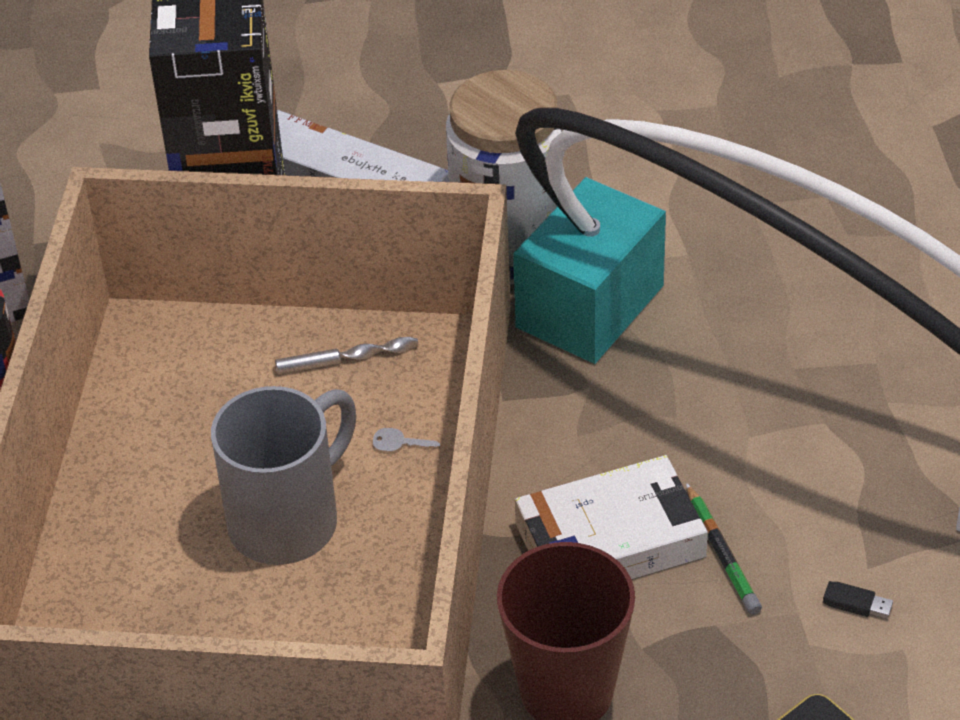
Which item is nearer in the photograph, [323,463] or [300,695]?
[300,695]

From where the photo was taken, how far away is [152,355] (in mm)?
1654

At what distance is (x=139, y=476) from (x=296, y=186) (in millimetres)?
223

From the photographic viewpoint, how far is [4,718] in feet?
4.592

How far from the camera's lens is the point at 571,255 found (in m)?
1.602

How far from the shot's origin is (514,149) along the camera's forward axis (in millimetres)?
1597

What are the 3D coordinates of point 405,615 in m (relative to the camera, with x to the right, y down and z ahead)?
(-0.047, 0.162, 1.489)

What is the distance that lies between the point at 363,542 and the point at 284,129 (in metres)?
0.375

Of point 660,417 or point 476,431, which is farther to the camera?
point 660,417

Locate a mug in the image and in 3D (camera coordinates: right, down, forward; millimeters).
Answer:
(291, 493), at (-118, 84, 1473)

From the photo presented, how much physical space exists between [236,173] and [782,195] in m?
0.414

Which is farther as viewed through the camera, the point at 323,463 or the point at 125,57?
the point at 125,57

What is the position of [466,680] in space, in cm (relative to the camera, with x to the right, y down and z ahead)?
(-0.8, 19.9, 145.7)

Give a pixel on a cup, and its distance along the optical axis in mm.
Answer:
(566, 615), 1442 mm

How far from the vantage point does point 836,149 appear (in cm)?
178.2

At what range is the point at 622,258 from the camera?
5.252 feet

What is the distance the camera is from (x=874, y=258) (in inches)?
66.93

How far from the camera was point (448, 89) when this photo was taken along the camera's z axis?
6.056 feet

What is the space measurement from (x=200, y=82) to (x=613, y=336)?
336 mm
